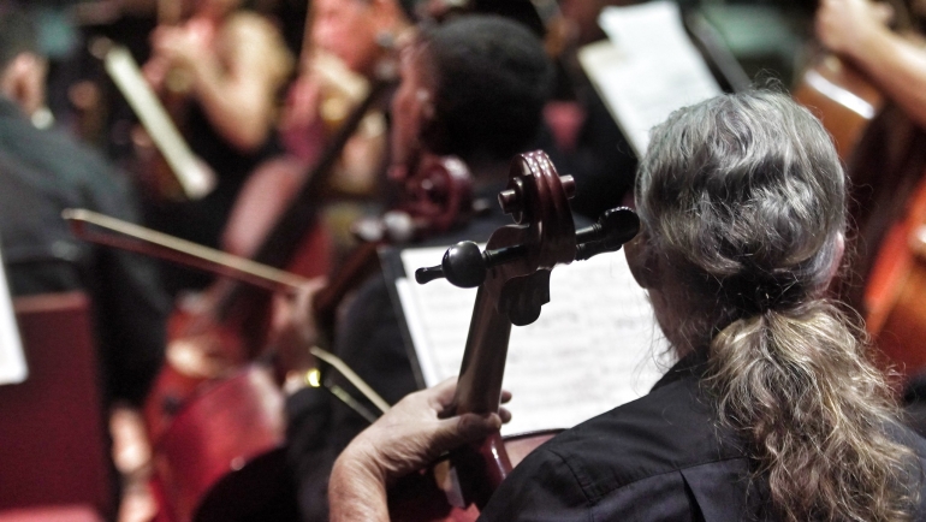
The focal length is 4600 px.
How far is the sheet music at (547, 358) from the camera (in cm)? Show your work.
Edge pixels: (408, 341), (667, 341)
Real span ~ 21.8 cm
Apparent span = 667 - 408 = 259 px
Distance = focal length * real span / apparent span = 4600 * 21.8 / 259 = 387.2 cm
